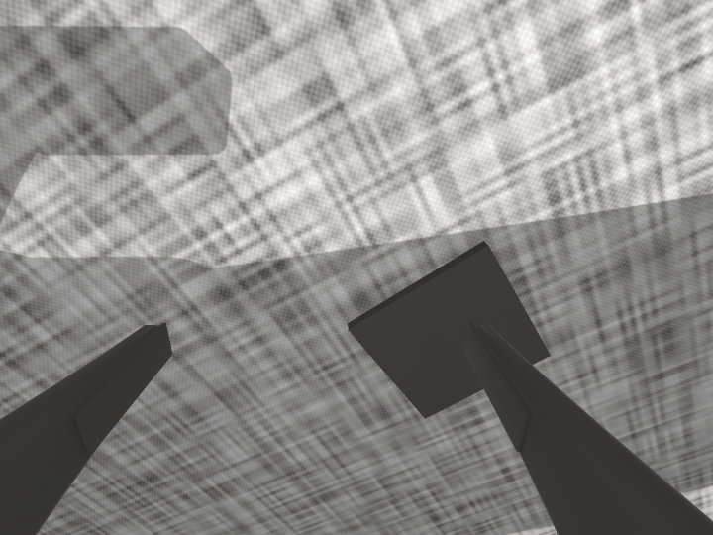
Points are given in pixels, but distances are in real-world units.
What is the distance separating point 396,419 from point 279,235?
0.430 ft

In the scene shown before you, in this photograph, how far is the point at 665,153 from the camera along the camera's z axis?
0.147m

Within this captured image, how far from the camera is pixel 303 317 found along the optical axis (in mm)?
174

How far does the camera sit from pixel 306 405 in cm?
20.0

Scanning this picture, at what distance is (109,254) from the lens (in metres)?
0.156

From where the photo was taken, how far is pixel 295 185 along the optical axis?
14.6cm

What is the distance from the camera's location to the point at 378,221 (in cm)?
15.5

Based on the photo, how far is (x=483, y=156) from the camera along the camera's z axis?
0.474 feet

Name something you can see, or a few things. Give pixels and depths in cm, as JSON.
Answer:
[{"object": "tile", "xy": [438, 329], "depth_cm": 17.4}]

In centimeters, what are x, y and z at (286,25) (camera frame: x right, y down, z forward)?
(-2.5, -8.5, 12.3)

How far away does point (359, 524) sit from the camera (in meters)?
0.252

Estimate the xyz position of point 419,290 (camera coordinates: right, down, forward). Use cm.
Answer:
(3.0, 1.1, 16.4)

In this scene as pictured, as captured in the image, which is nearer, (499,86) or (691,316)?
(499,86)

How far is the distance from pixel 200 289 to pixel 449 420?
16.0 cm

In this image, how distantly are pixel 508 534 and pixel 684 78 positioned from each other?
12.02 inches

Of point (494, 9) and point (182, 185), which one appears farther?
point (182, 185)

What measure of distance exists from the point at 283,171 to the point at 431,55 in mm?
71
